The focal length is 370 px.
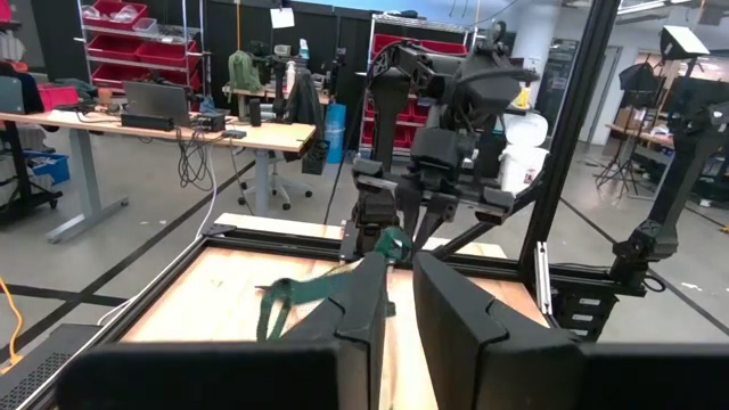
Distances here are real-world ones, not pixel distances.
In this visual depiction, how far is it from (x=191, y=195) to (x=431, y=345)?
141.86 inches

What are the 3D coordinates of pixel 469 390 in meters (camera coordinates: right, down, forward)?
(0.018, 0.032, 0.064)

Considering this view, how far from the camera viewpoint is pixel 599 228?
3.475 metres

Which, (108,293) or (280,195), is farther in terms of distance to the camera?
(280,195)

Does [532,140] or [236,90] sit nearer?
[532,140]

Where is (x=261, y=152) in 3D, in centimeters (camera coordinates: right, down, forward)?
(-76.8, -41.0, 266.9)

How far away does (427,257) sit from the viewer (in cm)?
10.0

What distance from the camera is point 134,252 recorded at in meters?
2.346

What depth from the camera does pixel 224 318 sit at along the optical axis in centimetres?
62.1

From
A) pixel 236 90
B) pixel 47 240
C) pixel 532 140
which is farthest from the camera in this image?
pixel 236 90

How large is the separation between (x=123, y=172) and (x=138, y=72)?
5.904 ft

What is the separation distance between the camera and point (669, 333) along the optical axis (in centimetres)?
216.0

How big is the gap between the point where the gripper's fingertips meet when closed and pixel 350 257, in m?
0.725

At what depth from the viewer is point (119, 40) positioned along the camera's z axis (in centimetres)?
454.4

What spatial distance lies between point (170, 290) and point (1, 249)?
7.809ft

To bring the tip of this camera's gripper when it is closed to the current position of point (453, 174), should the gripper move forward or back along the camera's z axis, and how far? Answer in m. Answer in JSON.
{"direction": "forward", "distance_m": 0.284}

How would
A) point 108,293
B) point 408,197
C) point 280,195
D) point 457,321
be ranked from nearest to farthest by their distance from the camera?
point 457,321
point 408,197
point 108,293
point 280,195

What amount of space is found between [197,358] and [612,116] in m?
6.036

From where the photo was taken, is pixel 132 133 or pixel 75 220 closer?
pixel 132 133

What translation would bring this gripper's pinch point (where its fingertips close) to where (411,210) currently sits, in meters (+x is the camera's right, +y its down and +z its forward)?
(0.039, -0.017, 0.304)

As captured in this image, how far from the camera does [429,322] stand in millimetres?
86

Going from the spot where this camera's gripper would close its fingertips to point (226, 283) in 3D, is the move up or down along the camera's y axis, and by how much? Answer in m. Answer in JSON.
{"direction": "down", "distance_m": 0.125}

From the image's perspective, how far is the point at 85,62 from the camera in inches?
179.92

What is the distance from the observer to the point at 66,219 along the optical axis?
103.22 inches

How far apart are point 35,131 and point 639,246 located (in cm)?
350.7

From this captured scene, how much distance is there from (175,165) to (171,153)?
0.549 meters

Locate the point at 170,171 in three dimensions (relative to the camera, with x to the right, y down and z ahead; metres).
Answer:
(-2.051, -0.388, 3.816)
